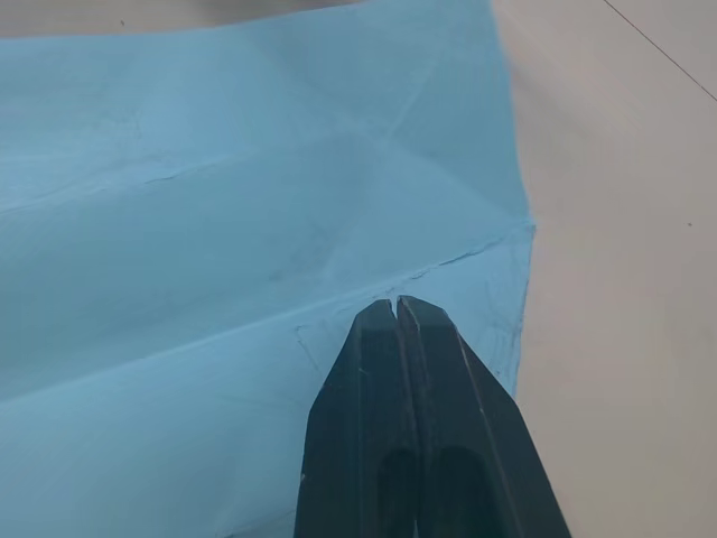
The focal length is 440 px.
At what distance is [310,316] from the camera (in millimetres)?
101

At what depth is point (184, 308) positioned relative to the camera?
96 mm

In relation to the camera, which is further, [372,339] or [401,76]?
[401,76]

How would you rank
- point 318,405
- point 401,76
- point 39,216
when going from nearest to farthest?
point 318,405, point 39,216, point 401,76

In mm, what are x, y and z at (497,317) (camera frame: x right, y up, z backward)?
(34, -13, -108)

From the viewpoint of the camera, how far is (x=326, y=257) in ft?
0.353

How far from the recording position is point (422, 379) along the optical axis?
6.5 centimetres

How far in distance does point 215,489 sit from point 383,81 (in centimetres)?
11.9

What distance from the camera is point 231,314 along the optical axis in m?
0.098

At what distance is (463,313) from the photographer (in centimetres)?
10.7

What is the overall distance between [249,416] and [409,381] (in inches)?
1.59

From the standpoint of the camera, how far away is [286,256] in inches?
4.16

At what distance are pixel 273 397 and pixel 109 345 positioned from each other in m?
0.037

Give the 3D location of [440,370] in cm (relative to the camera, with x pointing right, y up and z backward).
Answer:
(1.3, -1.6, -6.7)

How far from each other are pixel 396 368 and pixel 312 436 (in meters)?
0.016

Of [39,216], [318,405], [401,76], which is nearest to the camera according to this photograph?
[318,405]

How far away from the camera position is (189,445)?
0.084 metres

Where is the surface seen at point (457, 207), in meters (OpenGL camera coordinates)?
(0.027, 0.016, -0.121)

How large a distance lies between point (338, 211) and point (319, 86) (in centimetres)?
4.5

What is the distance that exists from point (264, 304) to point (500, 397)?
56 mm

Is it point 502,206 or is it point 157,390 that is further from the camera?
point 502,206

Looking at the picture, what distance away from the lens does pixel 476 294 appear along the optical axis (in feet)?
0.360

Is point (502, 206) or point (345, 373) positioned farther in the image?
point (502, 206)
